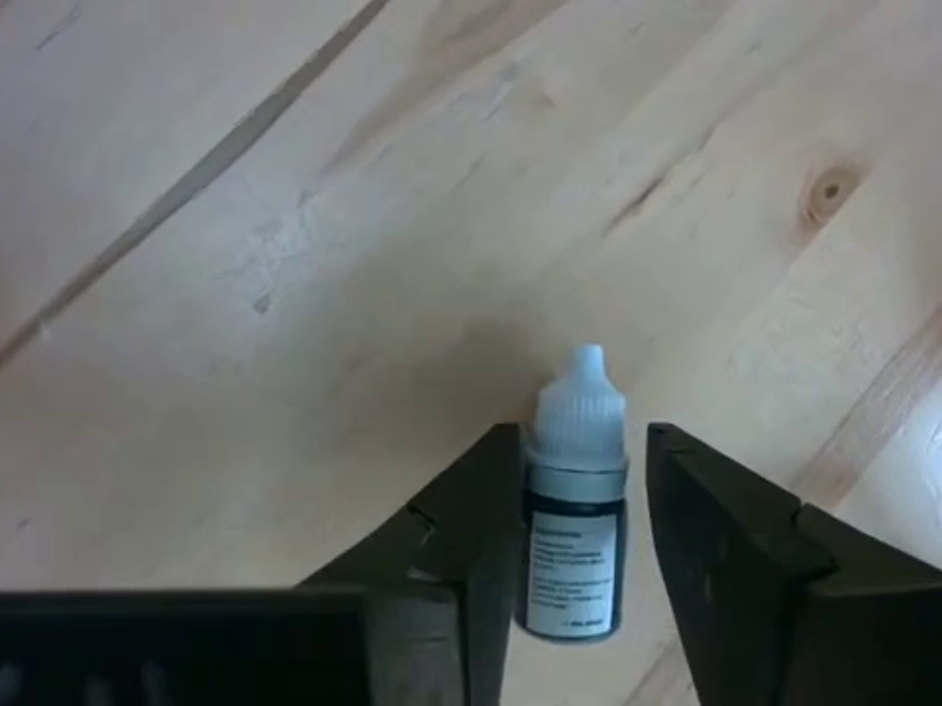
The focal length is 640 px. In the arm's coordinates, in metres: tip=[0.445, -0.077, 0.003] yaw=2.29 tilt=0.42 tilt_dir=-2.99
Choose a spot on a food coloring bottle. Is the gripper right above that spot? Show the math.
Food coloring bottle: pixel (575, 512)
Where the gripper would land: (597, 459)
Gap right in the image ≈ -0.007 m
Gap up in the image ≈ -0.006 m
Image right, in the arm's axes = (cos(yaw), sin(yaw)) = (cos(2.29), sin(2.29)) = (-0.659, 0.752)
Image up, in the arm's axes = (-sin(yaw), cos(yaw)) = (-0.752, -0.659)
Move = gap right × image right + gap up × image up = -0.007 × (-0.659, 0.752) + (-0.006) × (-0.752, -0.659) = (0.009, -0.001) m
New position = tip + move = (0.445, -0.077) + (0.009, -0.001) = (0.454, -0.078) m
Length of the move = √(0.009² + (-0.001)²) = 0.009 m
Lined up (within 0.02 m)? 0.009 < 0.02, so yes
